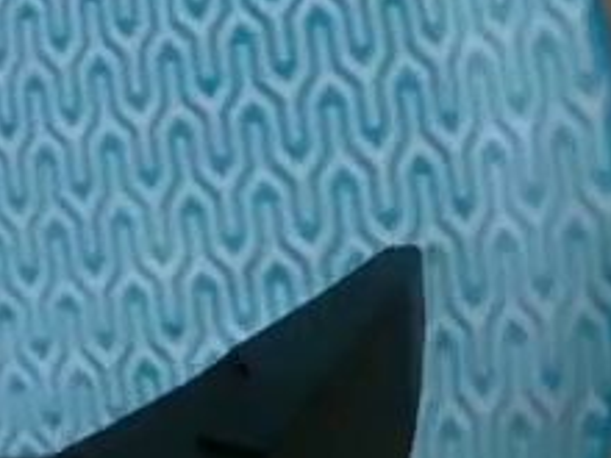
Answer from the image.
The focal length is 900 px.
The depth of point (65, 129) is 163 millimetres.
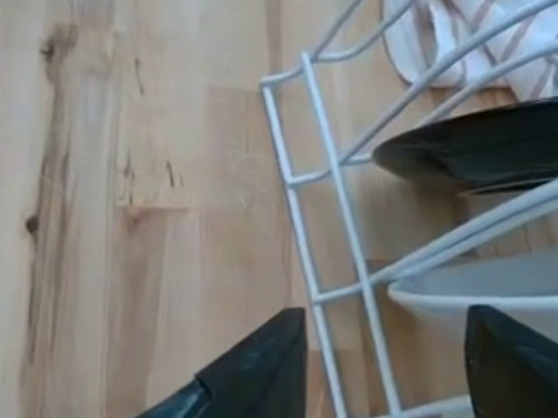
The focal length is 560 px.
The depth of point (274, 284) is 316 millimetres.
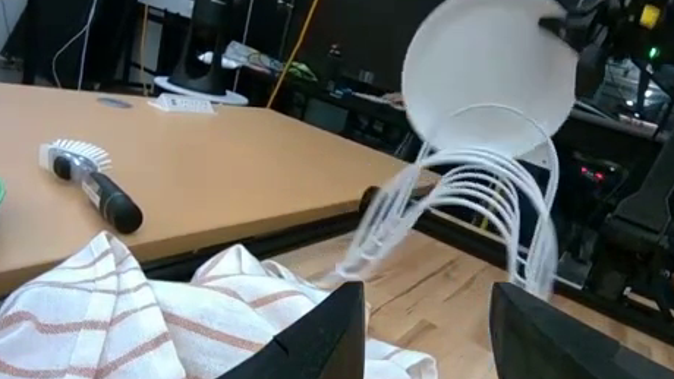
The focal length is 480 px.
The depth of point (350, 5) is 2827 millimetres.
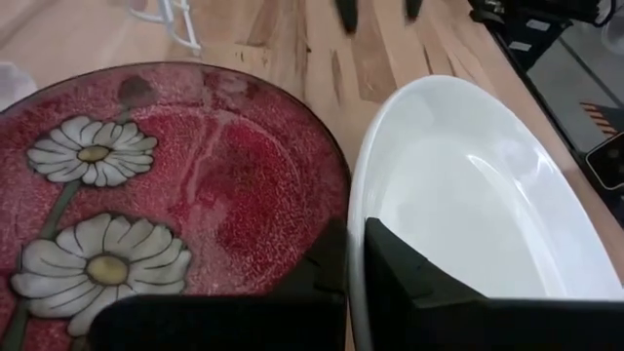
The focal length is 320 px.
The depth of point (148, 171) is 201 millimetres.
